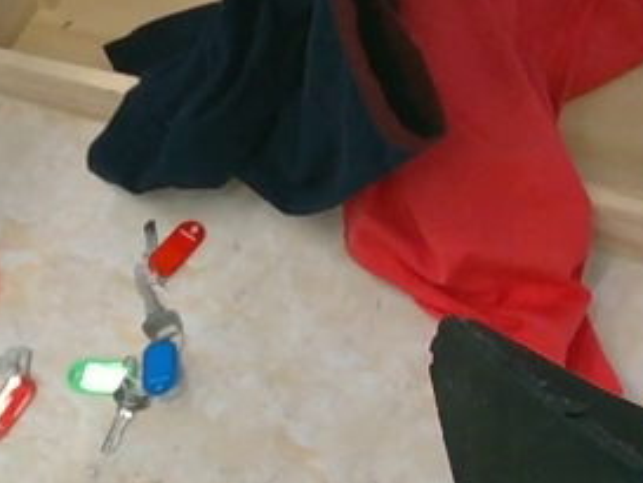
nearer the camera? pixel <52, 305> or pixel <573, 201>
pixel <573, 201>
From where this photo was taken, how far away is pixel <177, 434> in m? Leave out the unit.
0.567
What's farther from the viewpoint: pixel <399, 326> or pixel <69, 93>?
pixel <69, 93>
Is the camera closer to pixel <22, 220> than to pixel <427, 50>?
No.
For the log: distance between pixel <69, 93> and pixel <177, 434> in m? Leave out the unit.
0.281
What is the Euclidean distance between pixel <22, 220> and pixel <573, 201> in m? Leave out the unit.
0.388
